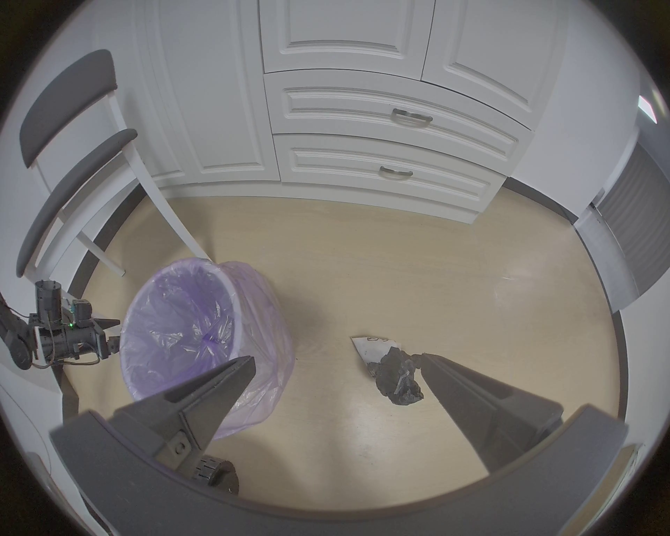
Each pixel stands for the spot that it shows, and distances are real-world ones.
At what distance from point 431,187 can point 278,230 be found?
0.550 m

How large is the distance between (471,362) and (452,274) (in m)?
0.276

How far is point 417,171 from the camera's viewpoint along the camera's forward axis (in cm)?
51.2

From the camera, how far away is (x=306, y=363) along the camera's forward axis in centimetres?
38.9

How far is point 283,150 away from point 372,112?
0.296 m

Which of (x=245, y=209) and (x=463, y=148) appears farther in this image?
(x=245, y=209)

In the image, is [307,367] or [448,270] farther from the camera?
[448,270]

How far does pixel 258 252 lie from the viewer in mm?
548

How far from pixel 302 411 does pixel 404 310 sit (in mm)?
355

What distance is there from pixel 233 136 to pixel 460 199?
0.819m

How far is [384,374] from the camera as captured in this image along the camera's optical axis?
0.271m

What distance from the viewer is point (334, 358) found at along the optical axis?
0.397m

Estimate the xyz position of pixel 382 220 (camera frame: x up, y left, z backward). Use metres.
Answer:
(0.176, -0.176, -0.639)

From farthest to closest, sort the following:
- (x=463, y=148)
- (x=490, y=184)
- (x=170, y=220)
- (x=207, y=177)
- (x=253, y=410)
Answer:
(x=207, y=177), (x=490, y=184), (x=463, y=148), (x=170, y=220), (x=253, y=410)

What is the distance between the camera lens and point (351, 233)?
23.57 inches

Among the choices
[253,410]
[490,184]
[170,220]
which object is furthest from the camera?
[490,184]

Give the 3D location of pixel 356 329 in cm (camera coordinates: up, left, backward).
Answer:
(-15.2, -5.5, -43.4)

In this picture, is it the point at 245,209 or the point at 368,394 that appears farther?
the point at 245,209

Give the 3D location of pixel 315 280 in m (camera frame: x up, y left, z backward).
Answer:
(-0.034, 0.053, -0.503)

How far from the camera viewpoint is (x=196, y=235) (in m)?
0.583

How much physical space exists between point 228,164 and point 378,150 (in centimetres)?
53.7

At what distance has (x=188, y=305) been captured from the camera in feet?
0.867

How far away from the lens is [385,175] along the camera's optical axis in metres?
0.549
